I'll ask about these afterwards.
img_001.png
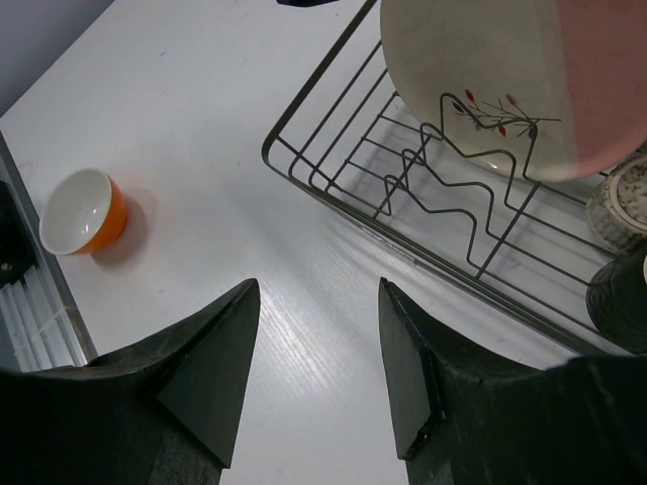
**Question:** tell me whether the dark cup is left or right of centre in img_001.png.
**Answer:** right

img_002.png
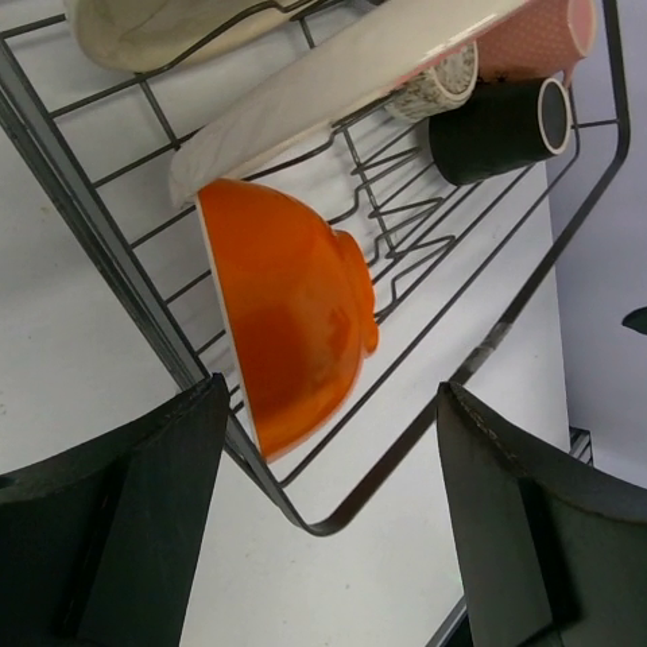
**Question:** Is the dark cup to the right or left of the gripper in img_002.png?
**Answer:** right

